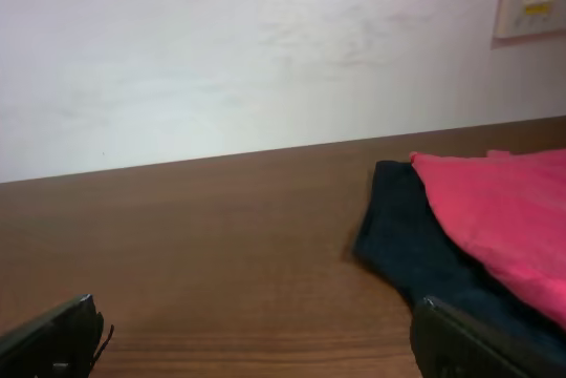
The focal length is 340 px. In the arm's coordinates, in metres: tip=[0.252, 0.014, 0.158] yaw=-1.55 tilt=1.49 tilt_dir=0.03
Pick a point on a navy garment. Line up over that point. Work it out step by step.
Navy garment: at (406, 248)
Spot straight below the gripper: below the image
Error right in the image ≈ 0.124 m
Error up in the image ≈ 0.197 m
Image right, in the arm's axes = (cos(yaw), sin(yaw)) = (cos(-1.55), sin(-1.55)) = (0.021, -1.000)
Image up, in the arm's axes = (-sin(yaw), cos(yaw)) = (1.000, 0.021)
Move = error right × image right + error up × image up = 0.124 × (0.021, -1.000) + 0.197 × (1.000, 0.021) = (0.200, -0.120) m
Target = tip + move = (0.252, 0.014) + (0.200, -0.120) = (0.452, -0.106) m
Distance to move = √(0.200² + (-0.120)²) = 0.233 m
Lined up to begin with (within 0.02 m)? 0.233 ≥ 0.02, so no
